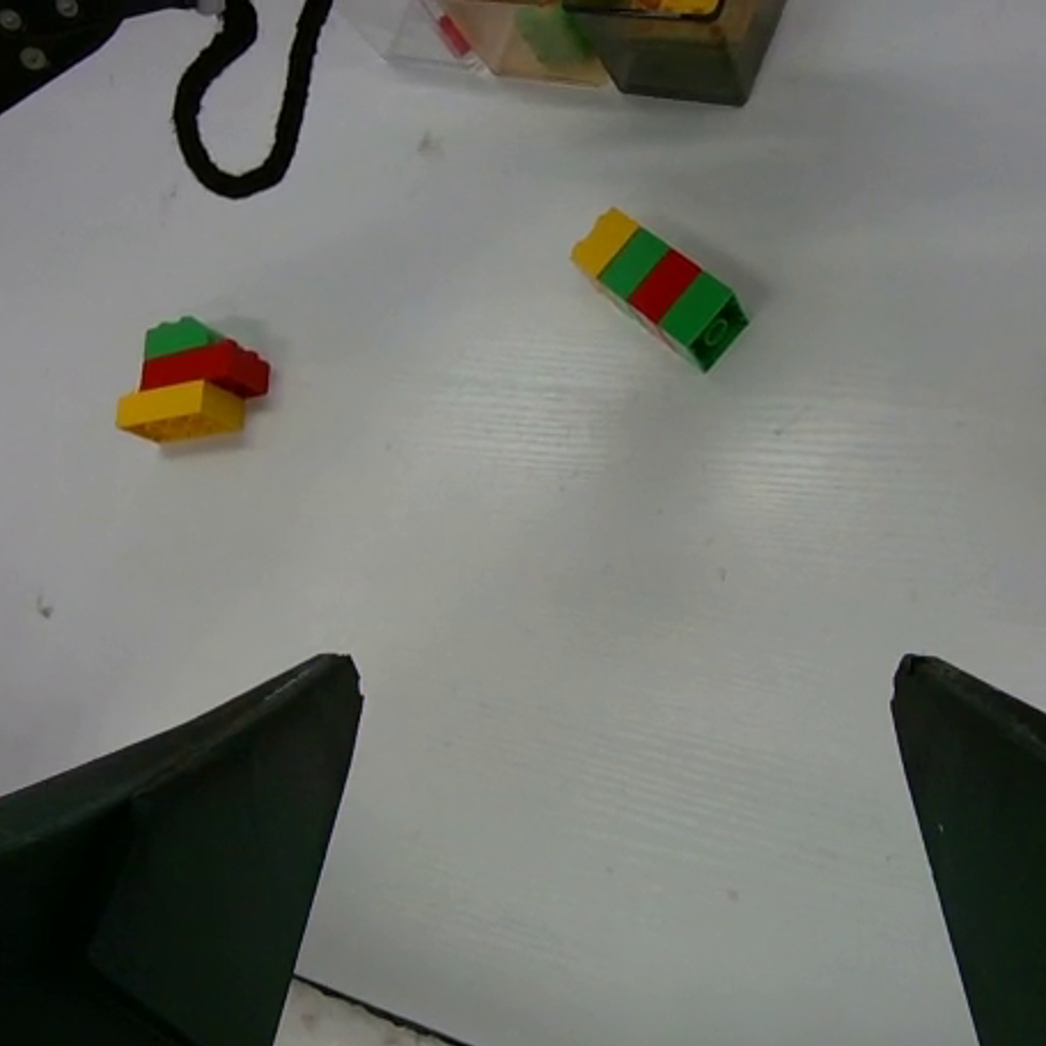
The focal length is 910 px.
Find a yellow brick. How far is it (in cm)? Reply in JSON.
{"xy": [193, 411], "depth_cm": 48.6}
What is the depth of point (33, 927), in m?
0.070
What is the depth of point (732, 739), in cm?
37.7
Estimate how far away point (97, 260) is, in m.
0.590
